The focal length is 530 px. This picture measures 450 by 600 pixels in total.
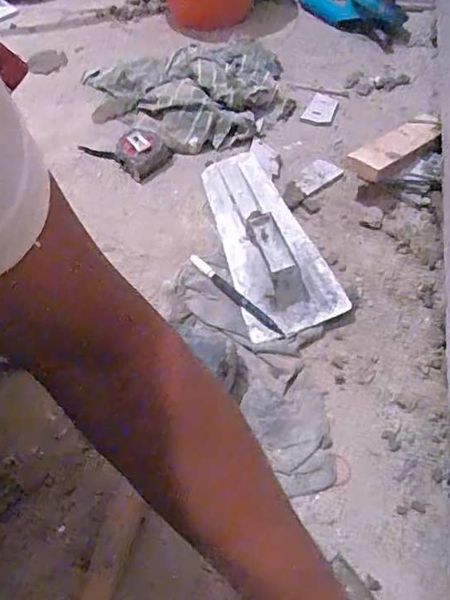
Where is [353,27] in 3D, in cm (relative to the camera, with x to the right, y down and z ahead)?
(24.4, -51.6, 97.1)

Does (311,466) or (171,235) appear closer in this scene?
(311,466)

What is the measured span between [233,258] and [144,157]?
8.81 inches

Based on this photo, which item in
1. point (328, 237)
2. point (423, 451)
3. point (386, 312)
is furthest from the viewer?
point (328, 237)

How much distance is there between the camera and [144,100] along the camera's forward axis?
786 mm

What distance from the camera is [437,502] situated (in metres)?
0.474

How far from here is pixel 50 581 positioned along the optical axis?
1.519 feet

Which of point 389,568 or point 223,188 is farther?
point 223,188

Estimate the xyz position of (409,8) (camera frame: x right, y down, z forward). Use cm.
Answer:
(34.4, -54.3, 95.4)

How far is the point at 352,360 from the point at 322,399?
0.176ft

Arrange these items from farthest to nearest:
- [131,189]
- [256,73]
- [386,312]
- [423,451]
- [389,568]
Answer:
[256,73] > [131,189] > [386,312] > [423,451] > [389,568]

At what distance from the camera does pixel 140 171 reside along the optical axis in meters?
0.750

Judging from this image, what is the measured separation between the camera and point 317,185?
27.91 inches

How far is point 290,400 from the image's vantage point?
528mm

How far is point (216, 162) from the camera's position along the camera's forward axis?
0.750 m

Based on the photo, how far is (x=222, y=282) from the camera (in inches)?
24.37

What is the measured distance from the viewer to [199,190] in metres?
0.719

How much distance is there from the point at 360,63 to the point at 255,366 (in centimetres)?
60.7

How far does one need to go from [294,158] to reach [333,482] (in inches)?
17.72

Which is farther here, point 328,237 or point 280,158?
point 280,158

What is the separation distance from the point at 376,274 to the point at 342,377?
0.142 m

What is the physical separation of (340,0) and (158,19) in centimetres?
35.1

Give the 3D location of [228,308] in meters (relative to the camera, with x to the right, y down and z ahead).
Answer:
(0.004, 0.009, 0.604)
